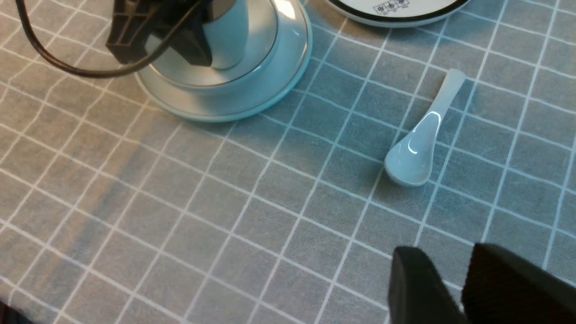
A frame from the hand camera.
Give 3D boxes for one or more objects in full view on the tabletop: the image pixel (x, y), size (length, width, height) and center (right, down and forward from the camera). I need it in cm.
- white ceramic spoon: [409, 163]; [13.4, 3.7, 2.1]; [12.7, -3.4, 36.9] cm

